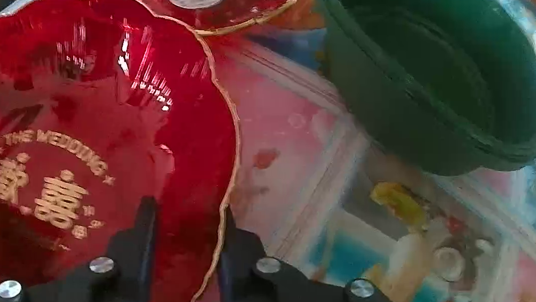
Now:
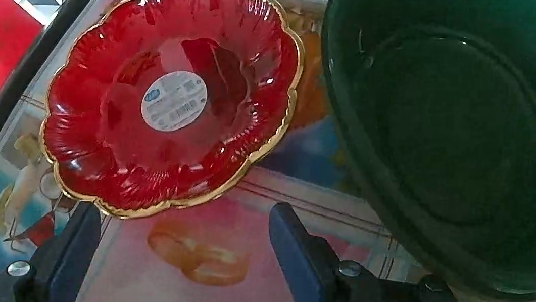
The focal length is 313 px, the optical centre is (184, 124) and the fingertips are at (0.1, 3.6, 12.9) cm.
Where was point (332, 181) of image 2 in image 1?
[312, 66]
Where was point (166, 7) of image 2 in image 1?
out of view
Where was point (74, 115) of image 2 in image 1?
out of view
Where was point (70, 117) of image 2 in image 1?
out of view
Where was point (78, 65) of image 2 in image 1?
out of view
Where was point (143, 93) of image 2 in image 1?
out of view
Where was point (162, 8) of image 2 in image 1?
out of view
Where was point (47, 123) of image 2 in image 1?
out of view
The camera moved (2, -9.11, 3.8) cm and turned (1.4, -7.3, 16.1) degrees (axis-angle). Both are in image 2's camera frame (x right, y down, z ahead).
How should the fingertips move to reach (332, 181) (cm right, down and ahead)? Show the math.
Same point in image 1: (312, 66)
Lens distortion: too large to triangulate
Estimated depth ~ 14.9 cm
Right of the camera ~ 7.8 cm
Down from the camera ~ 3.0 cm
Offset = (right, down, depth) - fingertips = (7.8, 3.0, 14.9) - (0.1, 3.6, 12.9) = (7.7, -0.6, 2.0) cm
Between the fingers? no
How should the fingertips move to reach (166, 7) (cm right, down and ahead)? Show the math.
Same point in image 1: out of view, so can't triangulate
Estimated depth ~ 21.8 cm
Right of the camera ~ -1.3 cm
Down from the camera ~ -8.6 cm
Offset = (right, down, depth) - fingertips = (-1.3, -8.6, 21.8) - (0.1, 3.6, 12.9) = (-1.4, -12.2, 8.9) cm
Between the fingers? no
